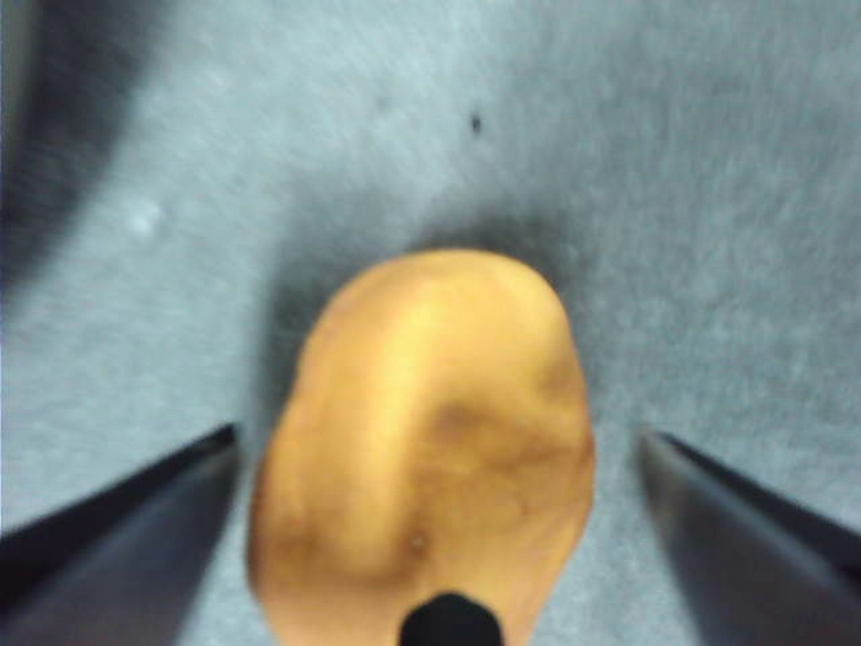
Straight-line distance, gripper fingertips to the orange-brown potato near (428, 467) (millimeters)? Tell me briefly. Roughly 40 millimetres.
